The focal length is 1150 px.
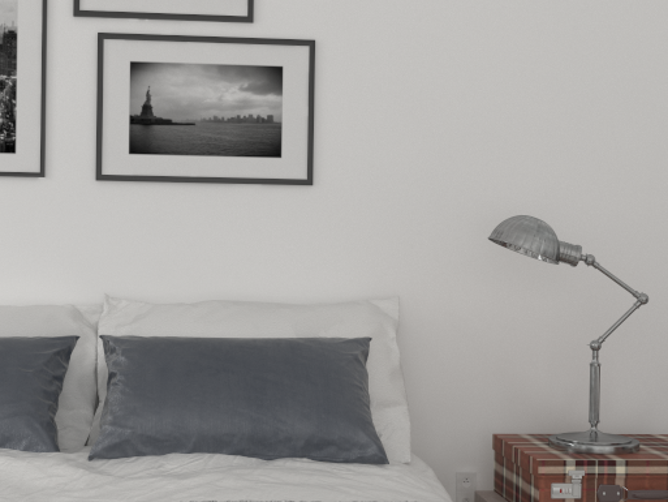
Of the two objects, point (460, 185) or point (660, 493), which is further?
point (460, 185)

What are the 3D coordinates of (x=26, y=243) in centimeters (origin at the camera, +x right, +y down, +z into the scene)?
(-101, -3, 378)

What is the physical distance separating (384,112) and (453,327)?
767mm

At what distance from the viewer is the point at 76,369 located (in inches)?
138

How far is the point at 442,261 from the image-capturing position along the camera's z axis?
155 inches

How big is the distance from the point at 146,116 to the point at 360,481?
1.56 meters

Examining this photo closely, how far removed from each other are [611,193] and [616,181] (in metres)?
0.04

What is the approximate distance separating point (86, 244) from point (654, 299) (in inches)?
76.9

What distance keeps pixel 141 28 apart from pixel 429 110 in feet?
3.29

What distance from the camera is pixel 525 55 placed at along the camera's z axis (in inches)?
157

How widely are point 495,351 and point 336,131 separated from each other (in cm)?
93

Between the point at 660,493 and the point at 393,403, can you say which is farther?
the point at 393,403

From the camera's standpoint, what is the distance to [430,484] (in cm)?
316

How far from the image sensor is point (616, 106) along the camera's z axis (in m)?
4.02

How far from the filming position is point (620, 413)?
4.01 m

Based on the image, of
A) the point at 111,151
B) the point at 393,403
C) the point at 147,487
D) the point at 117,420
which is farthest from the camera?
the point at 111,151

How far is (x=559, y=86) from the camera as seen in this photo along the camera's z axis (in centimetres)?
400

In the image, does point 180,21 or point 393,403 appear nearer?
point 393,403

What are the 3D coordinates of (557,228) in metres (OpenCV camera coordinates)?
(0.77, -0.08, 4.00)

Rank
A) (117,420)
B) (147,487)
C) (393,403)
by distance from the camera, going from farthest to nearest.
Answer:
1. (393,403)
2. (117,420)
3. (147,487)

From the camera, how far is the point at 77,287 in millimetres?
3802

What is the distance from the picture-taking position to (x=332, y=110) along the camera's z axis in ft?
12.8

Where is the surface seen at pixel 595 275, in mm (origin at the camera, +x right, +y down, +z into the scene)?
(902, 86, 4008)
